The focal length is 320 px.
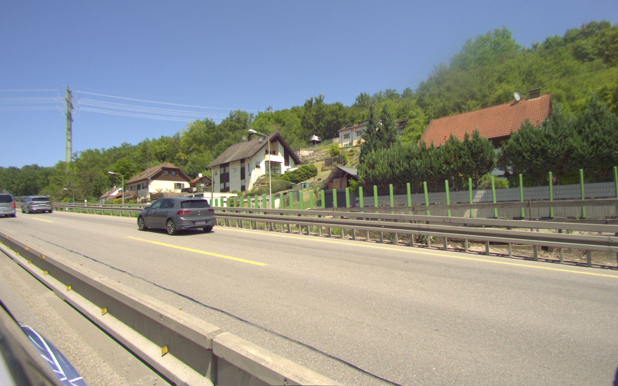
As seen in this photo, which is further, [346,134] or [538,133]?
[346,134]

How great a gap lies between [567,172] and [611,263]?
9030mm

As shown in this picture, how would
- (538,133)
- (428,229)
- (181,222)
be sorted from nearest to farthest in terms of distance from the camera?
(428,229) → (181,222) → (538,133)

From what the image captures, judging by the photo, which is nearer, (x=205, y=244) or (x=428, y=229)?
(x=428, y=229)

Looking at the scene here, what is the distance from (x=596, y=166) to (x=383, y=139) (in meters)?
14.0

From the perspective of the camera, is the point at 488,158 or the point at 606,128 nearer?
the point at 606,128

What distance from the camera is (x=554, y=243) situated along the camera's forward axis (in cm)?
719

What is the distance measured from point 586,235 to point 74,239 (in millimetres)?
15905

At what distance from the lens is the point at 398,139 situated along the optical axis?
26.4 meters

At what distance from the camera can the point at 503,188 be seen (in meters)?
16.9

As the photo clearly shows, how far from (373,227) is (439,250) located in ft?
6.79

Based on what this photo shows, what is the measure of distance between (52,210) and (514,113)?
140ft

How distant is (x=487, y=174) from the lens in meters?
17.3

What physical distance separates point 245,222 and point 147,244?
617 cm

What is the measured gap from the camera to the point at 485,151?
16.4m

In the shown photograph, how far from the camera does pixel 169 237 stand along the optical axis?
1178cm

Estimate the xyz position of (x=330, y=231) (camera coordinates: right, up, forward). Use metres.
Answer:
(1.06, -1.54, 12.76)

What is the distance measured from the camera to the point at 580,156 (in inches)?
533

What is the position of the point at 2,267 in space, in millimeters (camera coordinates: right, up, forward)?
(-6570, -1607, 6994)

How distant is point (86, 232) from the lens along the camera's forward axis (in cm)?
1443

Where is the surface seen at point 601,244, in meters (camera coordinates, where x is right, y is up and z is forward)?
(6.20, -1.08, 6.70)

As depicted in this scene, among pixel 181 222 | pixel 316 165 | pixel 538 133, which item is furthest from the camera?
pixel 316 165

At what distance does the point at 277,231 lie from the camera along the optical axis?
532 inches
